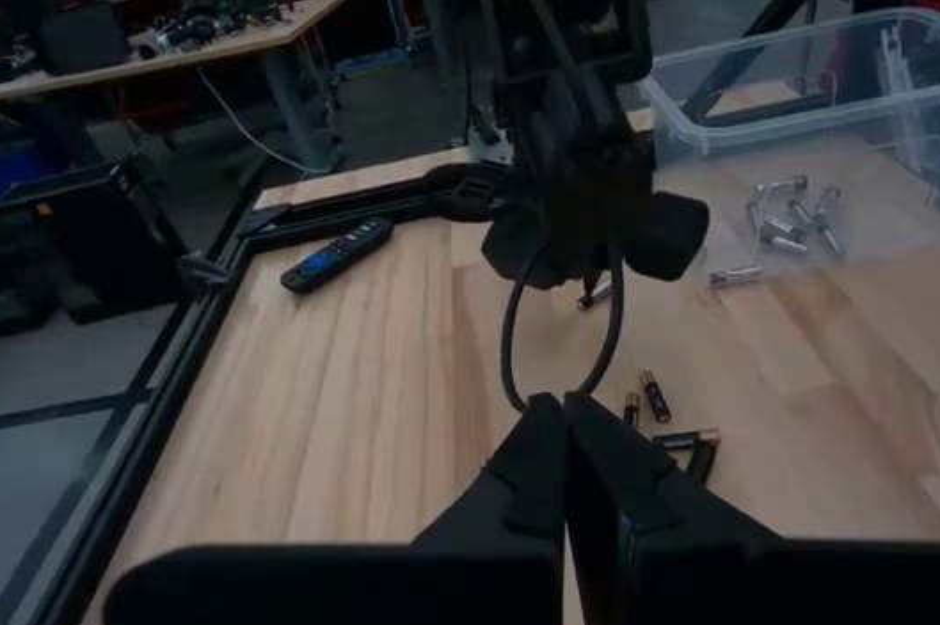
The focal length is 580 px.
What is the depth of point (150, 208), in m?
2.192
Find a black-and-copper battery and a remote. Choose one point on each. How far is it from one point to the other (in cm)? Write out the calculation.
Black-and-copper battery: pixel (658, 403), depth ≈ 40.1 cm
Remote: pixel (365, 238), depth ≈ 64.0 cm
Difference in the image plane ≈ 29.9 cm
Depth difference = 64.0 − 40.1 = 23.9 cm
Distance = √(difference in the image plane² + depth difference²) = √(29.9² + 23.9²) = 38.3 cm
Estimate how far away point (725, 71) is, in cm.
55.6
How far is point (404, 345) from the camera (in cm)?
51.5
